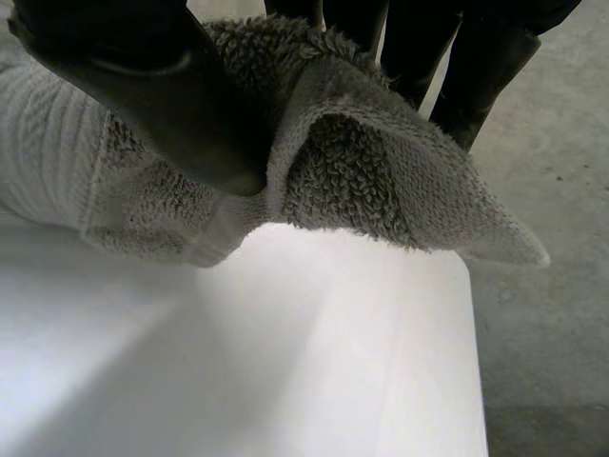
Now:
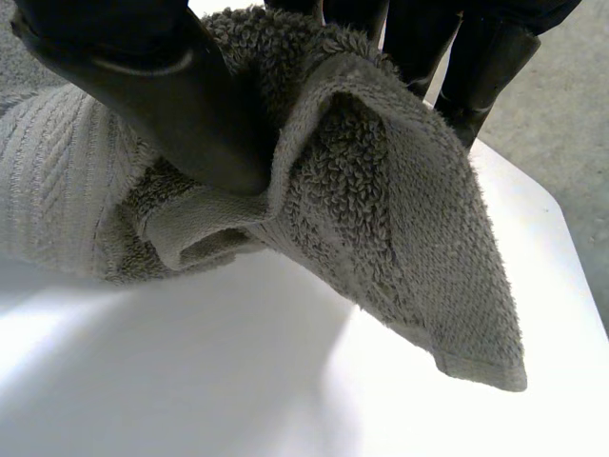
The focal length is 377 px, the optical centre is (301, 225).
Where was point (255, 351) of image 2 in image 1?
[154, 439]
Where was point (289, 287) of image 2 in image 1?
[193, 378]
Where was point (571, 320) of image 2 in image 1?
[450, 386]
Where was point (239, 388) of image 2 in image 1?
out of view
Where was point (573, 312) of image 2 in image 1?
[454, 378]
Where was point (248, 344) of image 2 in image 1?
[150, 433]
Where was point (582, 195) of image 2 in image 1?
[489, 261]
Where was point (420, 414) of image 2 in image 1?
out of view
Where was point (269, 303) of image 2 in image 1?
[173, 394]
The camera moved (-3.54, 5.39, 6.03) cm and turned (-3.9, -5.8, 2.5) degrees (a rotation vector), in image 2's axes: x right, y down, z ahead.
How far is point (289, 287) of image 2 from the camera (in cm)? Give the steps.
Match in image 1: (193, 378)
Lens distortion: small
Without the rotation = (193, 378) rotated by (3.9, 5.8, -2.5) degrees = (241, 349)
Shift in y = 349 - 287 = 62 px
Pixels from centre = 349 - 225 = 124 px
Depth = (focal length × move down - pixels from centre × move ahead) / shift = (377 × 5.39 - 124 × 6.03) / 62 = (2032.03 - 747.72) / 62 = 1284.31 / 62 = 20.7 cm
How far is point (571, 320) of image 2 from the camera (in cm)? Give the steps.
Match in image 1: (450, 386)
Lens distortion: small
Without the rotation = (450, 386) rotated by (3.9, 5.8, -2.5) degrees = (498, 356)
Shift in x = 498 - 571 = -73 px
Pixels from centre = 498 - 301 = 197 px
Depth = (focal length × move right - pixels from centre × move ahead) / shift = (377 × (-3.54) - 197 × 6.03) / (-73) = (-1334.58 - 1187.91) / (-73) = -2522.49 / (-73) = 34.6 cm
